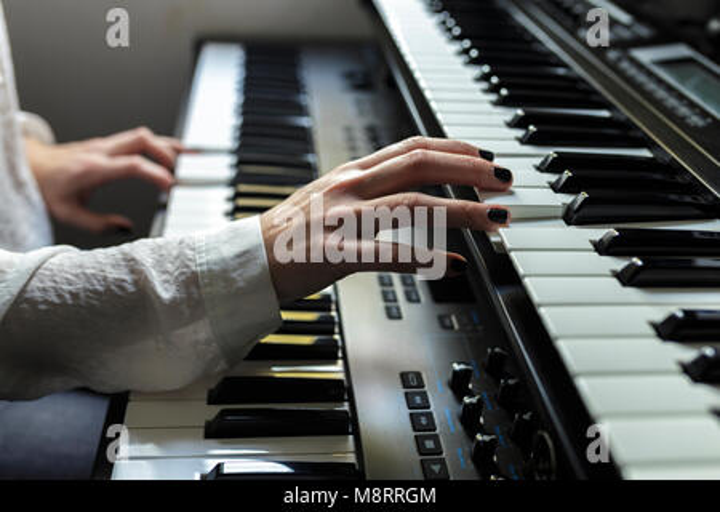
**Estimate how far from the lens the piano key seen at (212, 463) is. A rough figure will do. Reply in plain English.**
Maybe 0.57 m.

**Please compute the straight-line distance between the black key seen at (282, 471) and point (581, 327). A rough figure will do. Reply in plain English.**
I'd say 0.18 m.

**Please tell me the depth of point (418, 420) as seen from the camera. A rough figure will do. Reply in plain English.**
About 0.59 m from the camera.

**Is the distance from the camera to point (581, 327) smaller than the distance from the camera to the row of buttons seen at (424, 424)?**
Yes

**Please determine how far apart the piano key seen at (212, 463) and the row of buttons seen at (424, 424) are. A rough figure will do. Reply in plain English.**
Close to 0.12 m.

